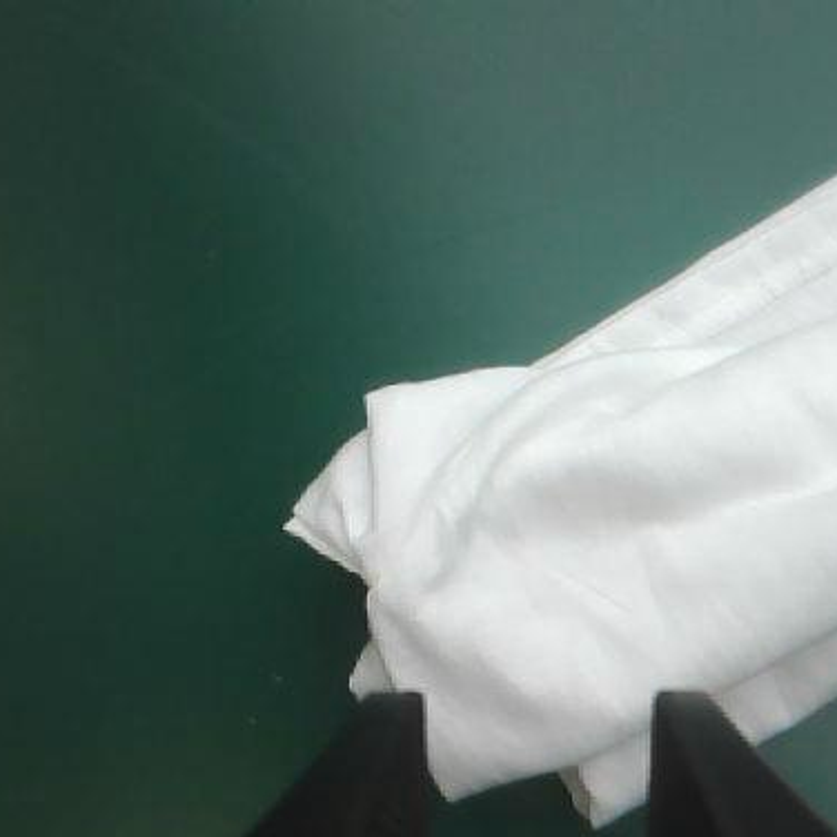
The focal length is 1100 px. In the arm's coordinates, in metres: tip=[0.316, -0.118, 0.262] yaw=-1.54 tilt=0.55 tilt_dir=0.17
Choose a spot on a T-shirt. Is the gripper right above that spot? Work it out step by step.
T-shirt: at (833, 446)
Where the gripper would land: (593, 723)
Gap right in the picture: about 0.061 m
Gap up in the picture: about 0.065 m
Picture right, in the arm's axes = (cos(yaw), sin(yaw)) = (cos(-1.54), sin(-1.54)) = (0.031, -1.000)
Picture up, in the arm's axes = (-sin(yaw), cos(yaw)) = (1.000, 0.031)
Move = gap right * picture right + gap up * picture up = 0.061 * (0.031, -1.000) + 0.065 * (1.000, 0.031) = (0.067, -0.059) m
New position = tip + move = (0.316, -0.118) + (0.067, -0.059) = (0.383, -0.177) m
Length of the move = sqrt(0.067^2 + (-0.059)^2) = 0.089 m
Lined up (within 0.02 m)? 0.089 >= 0.02, so no
